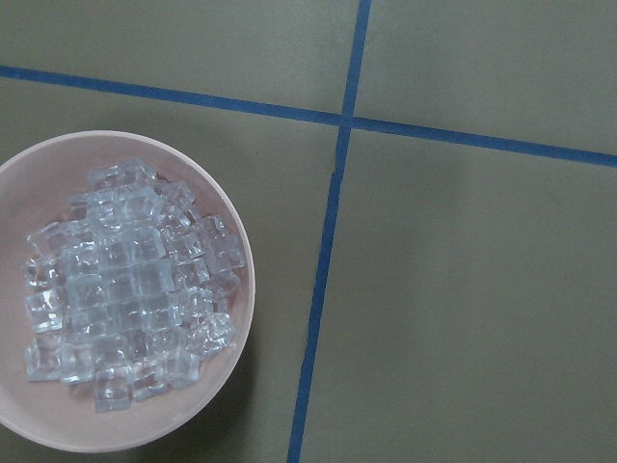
Input: Tell me the distance between the camera and the spot at column 549, row 91. I need it in cm. A rough figure will do. Say it as you would aloud.
Output: thirty-eight centimetres
Input: What's the depth to the spot at column 224, row 423? I need it in cm. A rough figure will do. Say it as you would aloud.
Output: thirty-seven centimetres
Input: For this image, determine the depth of the spot at column 86, row 60. I need it in cm. A rough figure will do. Say it as you would aloud.
Output: thirty-nine centimetres
Input: How far is the spot at column 521, row 77 from me, looking through this camera? I need it in cm. A rough figure will do. Say it as you would aloud.
Output: thirty-eight centimetres
Input: At what distance from the camera does the spot at column 333, row 414 appear? I need it in cm. A rough figure will do. Say it as you would aloud.
Output: thirty-seven centimetres
Input: Estimate depth: the spot at column 201, row 217. I need it in cm. A rough figure will do. Say it as you would aloud.
Output: thirty-four centimetres
